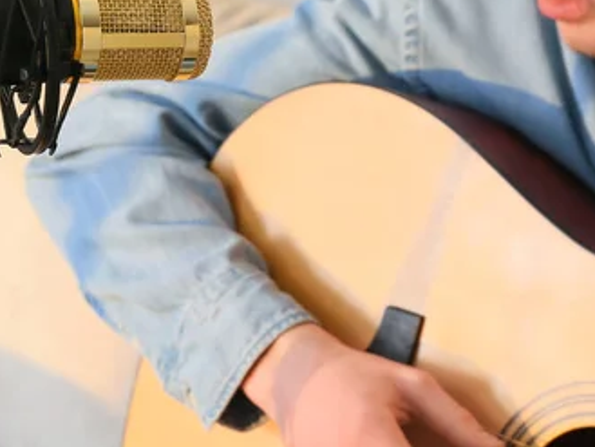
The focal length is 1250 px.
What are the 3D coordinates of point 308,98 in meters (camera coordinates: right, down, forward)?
(0.01, -0.09, 0.90)

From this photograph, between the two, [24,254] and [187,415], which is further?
[24,254]

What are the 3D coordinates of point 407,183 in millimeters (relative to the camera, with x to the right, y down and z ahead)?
(73, -26, 841)

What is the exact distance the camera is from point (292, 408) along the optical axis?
2.71 ft

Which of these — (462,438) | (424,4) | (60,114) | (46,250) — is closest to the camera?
(60,114)

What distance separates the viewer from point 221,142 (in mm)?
987

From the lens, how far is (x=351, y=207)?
34.1 inches

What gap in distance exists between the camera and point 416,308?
83cm

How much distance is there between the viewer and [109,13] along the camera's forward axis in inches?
17.1

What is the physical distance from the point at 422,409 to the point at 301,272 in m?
0.15

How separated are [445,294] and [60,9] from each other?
443 mm

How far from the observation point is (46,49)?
420 mm

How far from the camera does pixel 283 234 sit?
903 mm

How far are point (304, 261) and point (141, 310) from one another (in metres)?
0.13

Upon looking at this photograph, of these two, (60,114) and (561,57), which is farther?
(561,57)

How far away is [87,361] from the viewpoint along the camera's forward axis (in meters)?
1.13

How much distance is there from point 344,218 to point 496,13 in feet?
0.60

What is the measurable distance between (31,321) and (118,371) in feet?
0.32

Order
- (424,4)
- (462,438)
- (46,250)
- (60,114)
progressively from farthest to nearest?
(46,250), (424,4), (462,438), (60,114)

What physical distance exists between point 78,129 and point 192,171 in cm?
13

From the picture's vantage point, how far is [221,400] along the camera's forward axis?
0.86 m

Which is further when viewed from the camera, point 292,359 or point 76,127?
point 76,127

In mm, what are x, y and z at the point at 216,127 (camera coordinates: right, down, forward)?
(-64, -76, 989)
